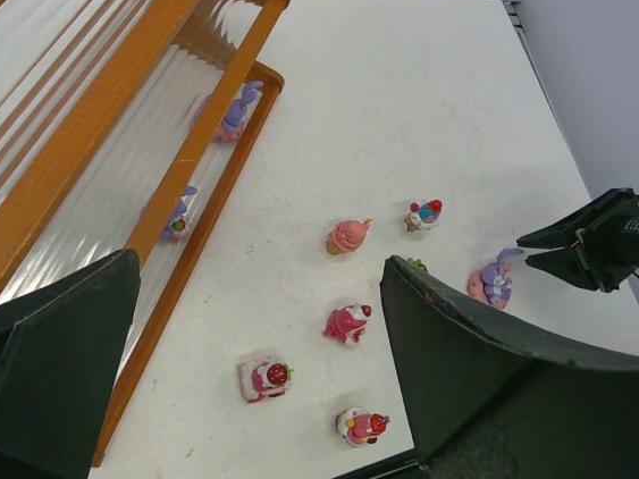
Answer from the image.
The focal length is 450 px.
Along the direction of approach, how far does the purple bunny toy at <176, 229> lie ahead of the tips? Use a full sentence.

Ignoring sideways offset, the purple bunny toy at <176, 229> is ahead of the fingertips along the gripper's axis by 21.4 cm.

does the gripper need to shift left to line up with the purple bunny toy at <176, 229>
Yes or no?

yes

